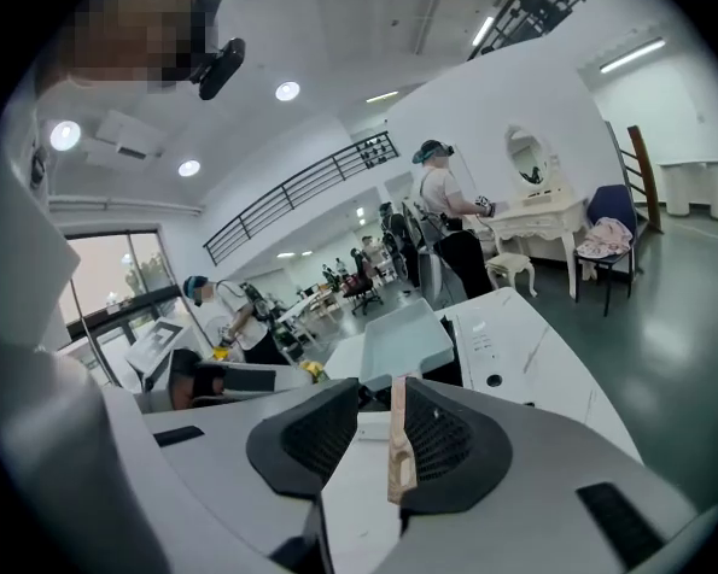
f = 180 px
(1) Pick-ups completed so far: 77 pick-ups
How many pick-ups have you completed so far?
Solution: I have completed 77 pick-ups so far.
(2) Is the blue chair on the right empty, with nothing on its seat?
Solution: No, there's pink cloth on it.
(3) From this vantage point, how far off is the surface at <234, 240> in m? Leave out the unit.
Solution: 4.55
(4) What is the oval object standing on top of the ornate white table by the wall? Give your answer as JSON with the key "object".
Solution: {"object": "mirror"}
(5) What is the depth value of the surface at <247, 379> in m? Leave out the unit.
Solution: 0.14
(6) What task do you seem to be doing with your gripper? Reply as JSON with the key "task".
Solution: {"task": "holding a pan by its wooden handle over a white countertop"}
(7) Looking at this photo, would you say the handle at <400, 443> is nearer to the camera than the pan at <402, 340>? Reply YES or NO.
Solution: YES
